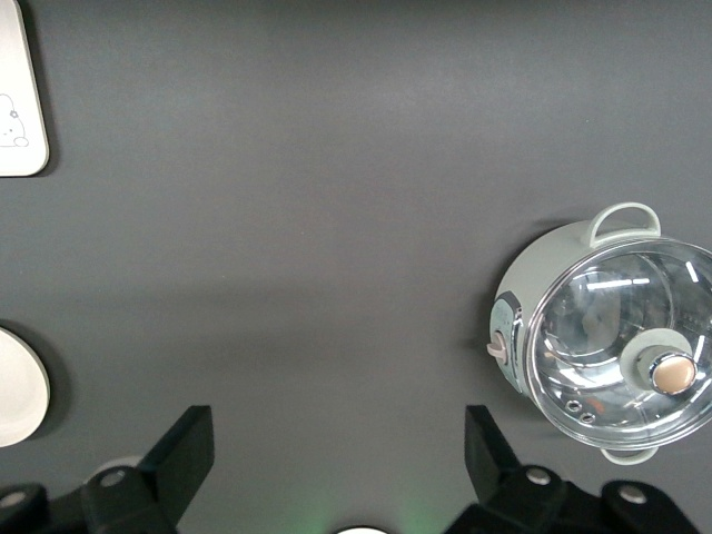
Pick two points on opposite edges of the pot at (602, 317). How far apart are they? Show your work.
Actual size ≈ 23.1 cm
Edge pixels: (551, 422), (683, 243)
Size in pixels = √((683 - 551)² + (422 - 243)²) = 222 px
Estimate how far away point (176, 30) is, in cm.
50.8
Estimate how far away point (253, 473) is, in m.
0.65
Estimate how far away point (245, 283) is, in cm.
58.1
